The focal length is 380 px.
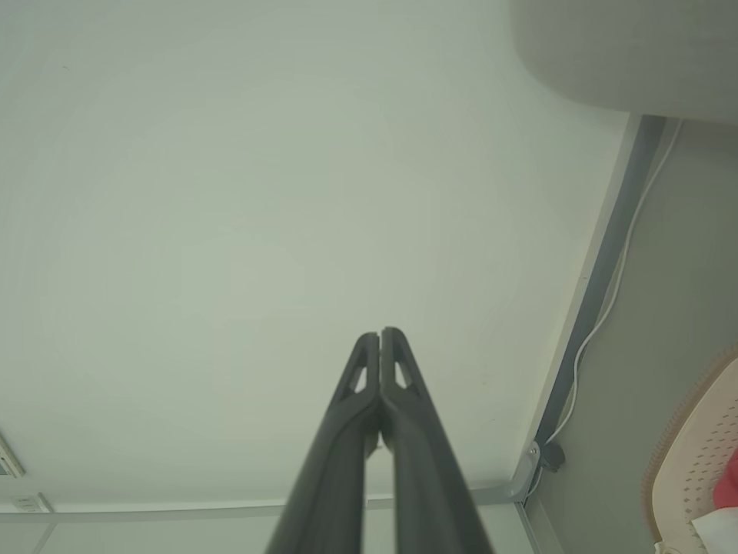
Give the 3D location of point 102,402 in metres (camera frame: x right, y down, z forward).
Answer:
(-0.541, 0.254, 0.750)

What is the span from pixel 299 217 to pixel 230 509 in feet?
2.477

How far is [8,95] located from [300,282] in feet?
1.583

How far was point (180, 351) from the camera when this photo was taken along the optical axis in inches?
28.28

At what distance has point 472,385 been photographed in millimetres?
803

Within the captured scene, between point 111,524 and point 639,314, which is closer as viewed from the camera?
point 639,314

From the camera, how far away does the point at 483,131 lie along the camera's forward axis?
617 mm

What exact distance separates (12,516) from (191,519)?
44.3 cm

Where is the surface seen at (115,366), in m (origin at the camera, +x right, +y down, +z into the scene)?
(-0.487, 0.172, 0.719)

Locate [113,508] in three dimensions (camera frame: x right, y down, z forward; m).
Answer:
(-0.613, 0.552, 0.858)

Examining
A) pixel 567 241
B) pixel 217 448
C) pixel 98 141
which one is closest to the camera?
pixel 98 141

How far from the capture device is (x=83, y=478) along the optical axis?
82.1 cm

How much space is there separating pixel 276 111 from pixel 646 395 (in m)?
0.753

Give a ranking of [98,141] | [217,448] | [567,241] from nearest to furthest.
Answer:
[98,141]
[567,241]
[217,448]

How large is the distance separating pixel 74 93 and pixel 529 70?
64.6 cm

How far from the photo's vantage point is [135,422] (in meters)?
0.772

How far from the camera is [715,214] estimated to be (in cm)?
51.6

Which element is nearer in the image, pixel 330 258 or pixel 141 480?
pixel 330 258

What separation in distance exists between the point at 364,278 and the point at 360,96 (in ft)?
0.950

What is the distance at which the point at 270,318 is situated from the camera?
27.81 inches

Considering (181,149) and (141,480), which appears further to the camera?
(141,480)

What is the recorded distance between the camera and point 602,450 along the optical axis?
0.706m

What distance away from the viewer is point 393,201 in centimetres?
64.5
